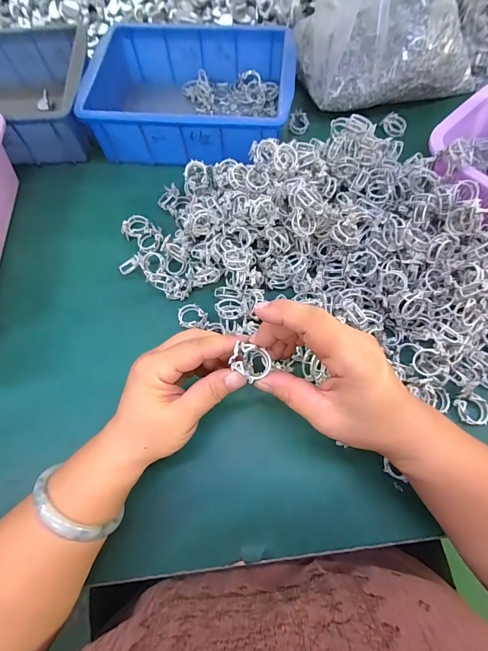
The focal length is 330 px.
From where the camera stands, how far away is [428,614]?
0.177m

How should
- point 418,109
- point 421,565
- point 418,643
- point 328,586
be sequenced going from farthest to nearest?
1. point 418,109
2. point 421,565
3. point 328,586
4. point 418,643

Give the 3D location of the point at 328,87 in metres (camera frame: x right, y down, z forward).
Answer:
(0.106, -0.300, 0.411)

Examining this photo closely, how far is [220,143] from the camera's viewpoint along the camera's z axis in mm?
390

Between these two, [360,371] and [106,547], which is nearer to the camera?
[360,371]

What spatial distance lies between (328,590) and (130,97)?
606 millimetres

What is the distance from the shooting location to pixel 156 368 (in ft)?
0.741

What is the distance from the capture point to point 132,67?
466 millimetres

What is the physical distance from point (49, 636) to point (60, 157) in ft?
1.614

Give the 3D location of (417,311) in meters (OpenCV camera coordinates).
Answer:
(0.161, -0.013, 0.303)

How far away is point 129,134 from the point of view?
1.272 feet

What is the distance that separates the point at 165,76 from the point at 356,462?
0.561m

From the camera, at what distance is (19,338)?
0.344 meters

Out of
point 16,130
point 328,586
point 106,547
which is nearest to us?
point 328,586

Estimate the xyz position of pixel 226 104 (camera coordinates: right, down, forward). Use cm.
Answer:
(-2.4, -30.6, 45.3)

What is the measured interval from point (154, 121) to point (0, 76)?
30.0cm

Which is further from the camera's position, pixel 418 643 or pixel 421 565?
pixel 421 565

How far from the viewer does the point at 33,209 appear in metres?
0.412

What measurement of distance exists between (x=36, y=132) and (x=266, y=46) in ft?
1.017

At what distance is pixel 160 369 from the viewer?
226mm

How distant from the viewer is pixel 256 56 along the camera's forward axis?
0.438 meters

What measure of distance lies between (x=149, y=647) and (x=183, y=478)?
118 mm

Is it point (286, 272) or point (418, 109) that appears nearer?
point (286, 272)
